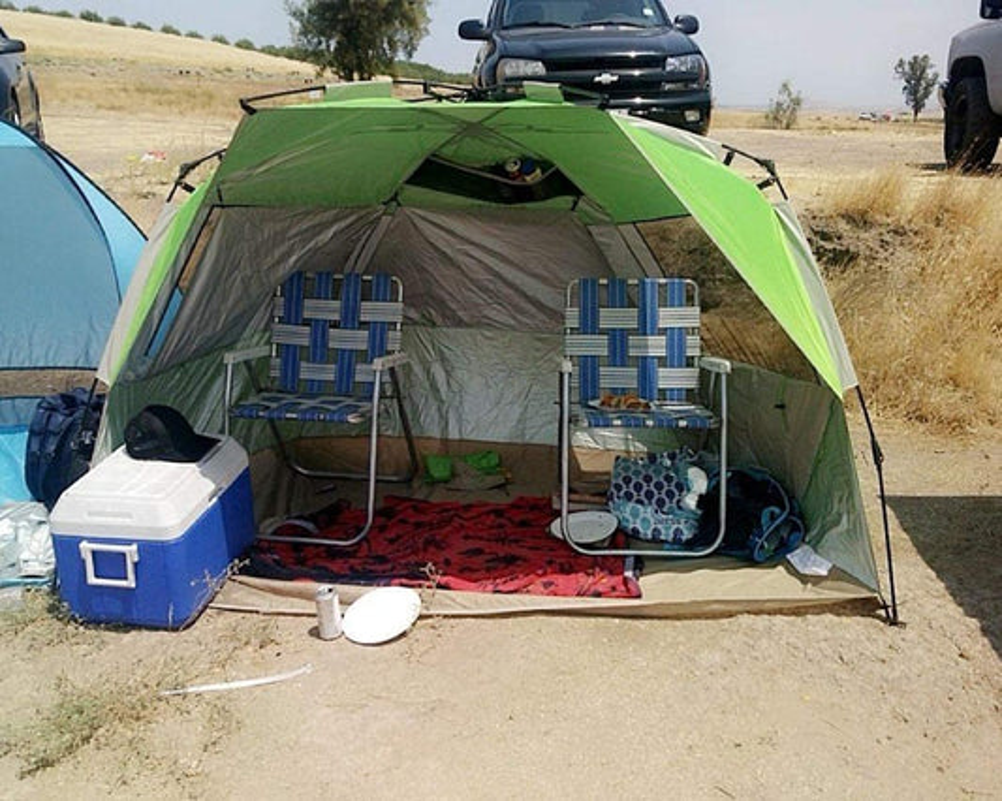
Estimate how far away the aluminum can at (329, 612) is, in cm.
325.4
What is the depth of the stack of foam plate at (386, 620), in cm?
332.8
